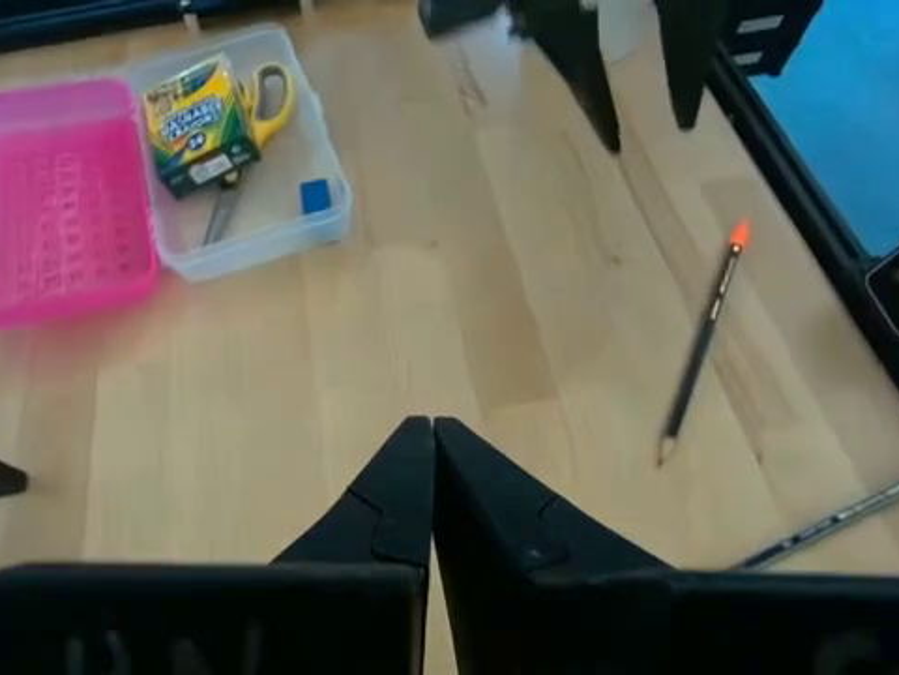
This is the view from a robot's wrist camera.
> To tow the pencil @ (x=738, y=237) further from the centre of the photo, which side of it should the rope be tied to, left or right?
right
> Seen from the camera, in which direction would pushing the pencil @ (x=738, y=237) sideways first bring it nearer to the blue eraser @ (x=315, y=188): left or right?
left
